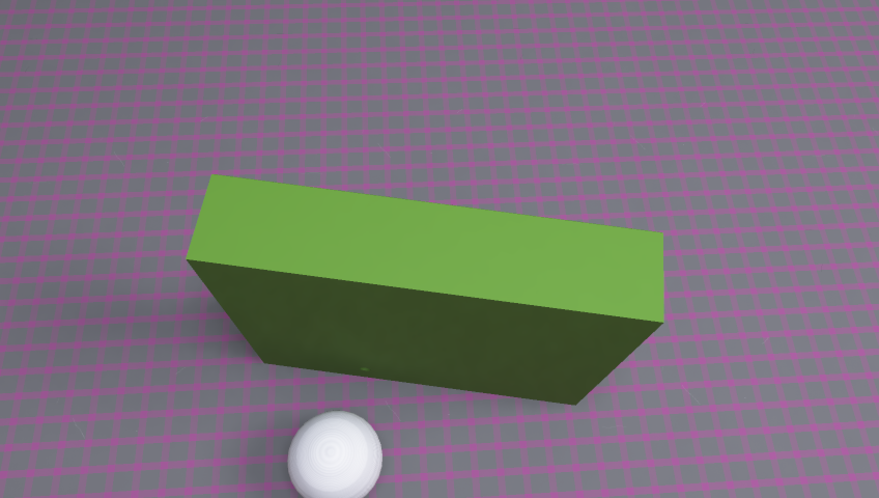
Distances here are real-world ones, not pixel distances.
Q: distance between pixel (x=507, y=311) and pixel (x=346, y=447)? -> Approx. 5.6 in.
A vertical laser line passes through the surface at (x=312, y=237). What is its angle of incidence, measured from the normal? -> Approx. 0°.
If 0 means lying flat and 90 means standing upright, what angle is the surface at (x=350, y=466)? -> Approx. 30°.
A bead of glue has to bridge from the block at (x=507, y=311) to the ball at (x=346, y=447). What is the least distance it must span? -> Approx. 1.2 in.
